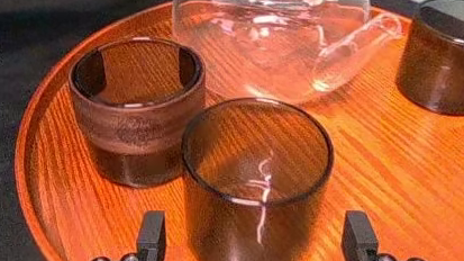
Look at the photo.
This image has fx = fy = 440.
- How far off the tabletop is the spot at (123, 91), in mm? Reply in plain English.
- Measured up from the tabletop, the spot at (123, 91) is at 33 millimeters.
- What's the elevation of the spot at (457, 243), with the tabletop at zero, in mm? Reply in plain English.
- Measured up from the tabletop, the spot at (457, 243) is at 0 millimeters.
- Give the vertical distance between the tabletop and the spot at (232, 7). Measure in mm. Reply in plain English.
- The spot at (232, 7) is 73 millimeters above the tabletop.
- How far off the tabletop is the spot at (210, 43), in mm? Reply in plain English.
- The spot at (210, 43) is 50 millimeters above the tabletop.
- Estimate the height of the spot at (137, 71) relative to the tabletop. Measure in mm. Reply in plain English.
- Relative to the tabletop, the height of the spot at (137, 71) is 43 millimeters.
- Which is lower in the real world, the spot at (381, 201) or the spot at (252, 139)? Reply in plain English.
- Of the spot at (381, 201) and the spot at (252, 139), the spot at (381, 201) is lower.
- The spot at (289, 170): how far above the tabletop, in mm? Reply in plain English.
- The spot at (289, 170) is 26 millimeters above the tabletop.
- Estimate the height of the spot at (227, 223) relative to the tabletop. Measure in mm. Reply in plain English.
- Relative to the tabletop, the height of the spot at (227, 223) is 49 millimeters.
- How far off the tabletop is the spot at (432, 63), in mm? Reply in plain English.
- The spot at (432, 63) is 38 millimeters above the tabletop.
